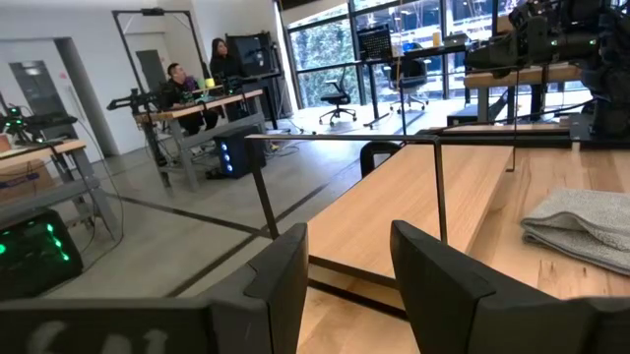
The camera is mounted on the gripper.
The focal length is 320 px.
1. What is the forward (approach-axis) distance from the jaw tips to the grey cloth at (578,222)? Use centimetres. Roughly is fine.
21 centimetres.
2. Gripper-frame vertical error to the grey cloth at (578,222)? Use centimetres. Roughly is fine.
Move 11 centimetres down.
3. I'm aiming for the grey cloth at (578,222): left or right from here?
Confirmed: right.
